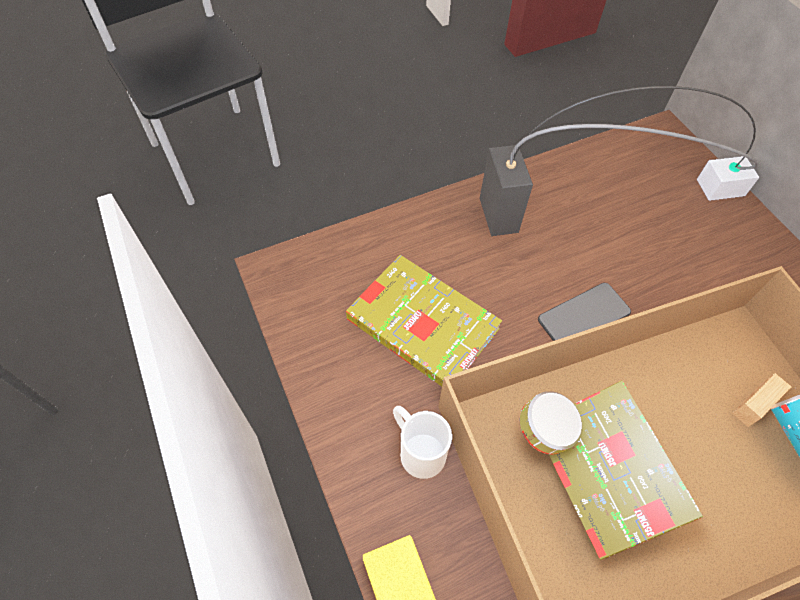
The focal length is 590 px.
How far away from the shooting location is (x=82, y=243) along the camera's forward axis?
224.3 cm

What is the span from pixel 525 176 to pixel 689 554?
64.6cm

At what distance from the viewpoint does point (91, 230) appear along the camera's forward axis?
2.28 m

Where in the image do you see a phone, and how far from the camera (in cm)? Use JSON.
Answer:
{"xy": [584, 312], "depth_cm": 105.8}

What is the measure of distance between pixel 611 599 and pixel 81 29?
3.30 metres

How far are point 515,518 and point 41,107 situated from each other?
2742 millimetres

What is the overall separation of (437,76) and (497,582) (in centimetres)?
240.7

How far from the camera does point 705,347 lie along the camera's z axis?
1030 mm

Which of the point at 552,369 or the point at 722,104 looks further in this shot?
the point at 722,104

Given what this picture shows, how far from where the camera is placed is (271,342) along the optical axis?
102.9cm

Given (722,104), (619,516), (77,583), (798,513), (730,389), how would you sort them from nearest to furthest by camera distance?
1. (619,516)
2. (798,513)
3. (730,389)
4. (722,104)
5. (77,583)

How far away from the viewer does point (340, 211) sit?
2.34 meters

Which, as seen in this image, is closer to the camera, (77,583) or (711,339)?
(711,339)

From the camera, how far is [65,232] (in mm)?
2269

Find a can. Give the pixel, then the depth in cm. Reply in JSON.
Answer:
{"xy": [551, 423], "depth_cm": 83.3}

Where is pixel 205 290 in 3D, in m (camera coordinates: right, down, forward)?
(-0.702, -0.034, 2.141)

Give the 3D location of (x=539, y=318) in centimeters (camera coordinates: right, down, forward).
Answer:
(24.7, 3.3, 105.1)

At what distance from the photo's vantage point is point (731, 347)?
1.03 metres

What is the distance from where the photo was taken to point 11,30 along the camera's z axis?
9.529 ft
